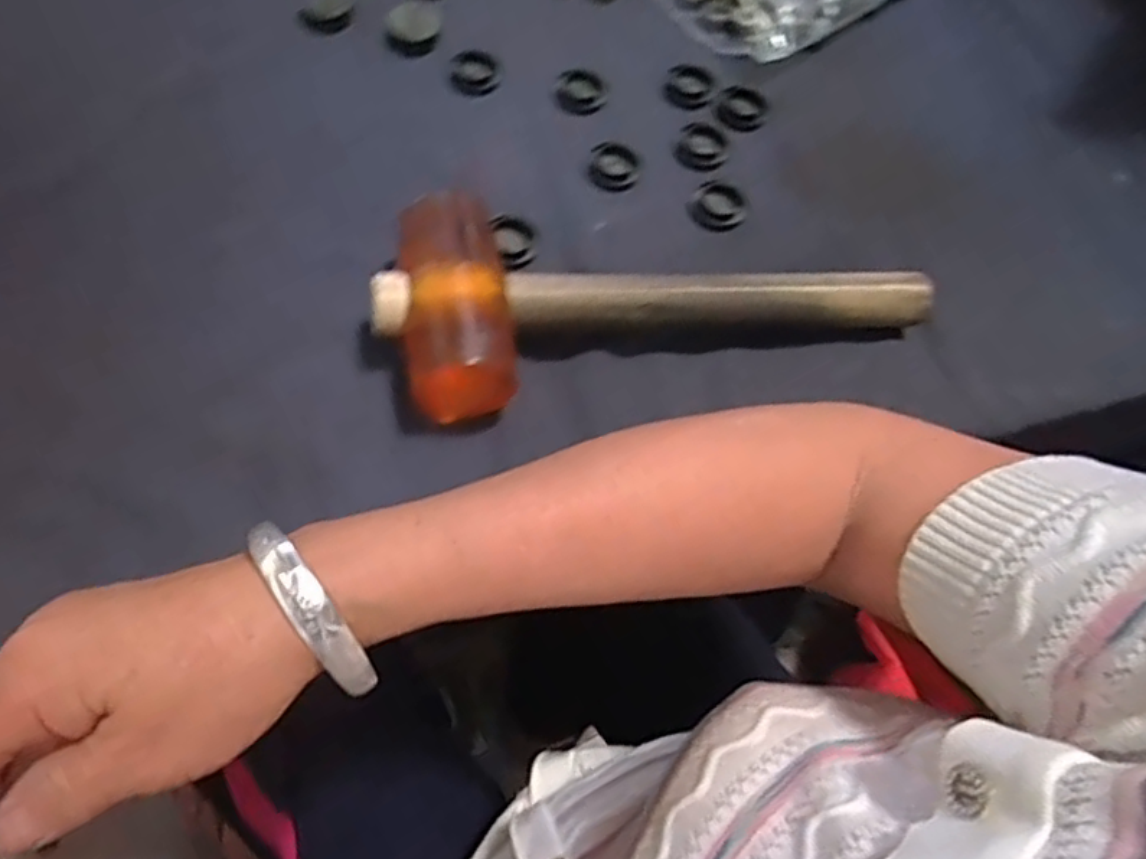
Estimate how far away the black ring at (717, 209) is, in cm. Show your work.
Opposite edges: (688, 206), (746, 206)
True size ≈ 3.5 cm
Size in pixels = 746 - 688 = 58 px
Focal length ≈ 820 px
Distance from the camera = focal length × true size / size in pixels = 820 × 3.5 / 58 = 49.5 cm
